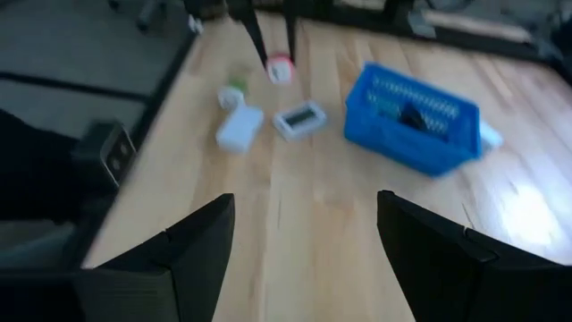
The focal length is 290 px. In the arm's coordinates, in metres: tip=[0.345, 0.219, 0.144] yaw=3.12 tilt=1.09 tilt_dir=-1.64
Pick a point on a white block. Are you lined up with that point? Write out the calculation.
White block: at (237, 132)
Where the gripper would land if it went straight down: (279, 316)
Error right in the image ≈ -0.053 m
Error up in the image ≈ 0.179 m
Image right, in the arm's axes = (cos(yaw), sin(yaw)) = (cos(3.12), sin(3.12)) = (-1.000, 0.022)
Image up, in the arm's axes = (-sin(yaw), cos(yaw)) = (-0.022, -1.000)
Move = error right · image right + error up · image up = -0.053 · (-1.000, 0.022) + 0.179 · (-0.022, -1.000) = (0.049, -0.180) m
Goal = tip + move = (0.345, 0.219) + (0.049, -0.180) = (0.394, 0.039) m
Distance to move = √(0.049² + (-0.180)²) = 0.187 m
Lined up (within 0.02 m)? 0.187 ≥ 0.02, so no
